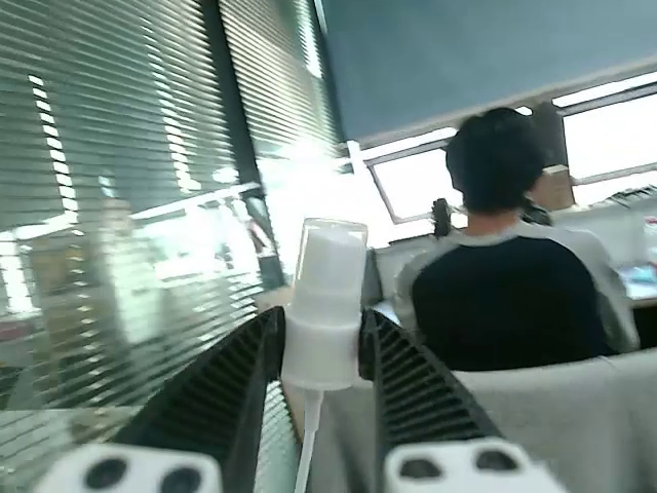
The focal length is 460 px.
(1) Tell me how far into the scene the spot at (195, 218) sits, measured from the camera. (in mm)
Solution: Maybe 1137 millimeters.
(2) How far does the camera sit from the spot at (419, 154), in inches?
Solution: It's 89.5 inches away.
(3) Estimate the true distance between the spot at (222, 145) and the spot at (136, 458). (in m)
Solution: 1.287 meters
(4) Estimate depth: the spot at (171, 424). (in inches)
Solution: The spot at (171, 424) sits about 3.4 inches away.
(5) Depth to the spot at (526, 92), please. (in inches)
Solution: Close to 80.5 inches.
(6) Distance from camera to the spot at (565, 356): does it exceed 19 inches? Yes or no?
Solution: yes
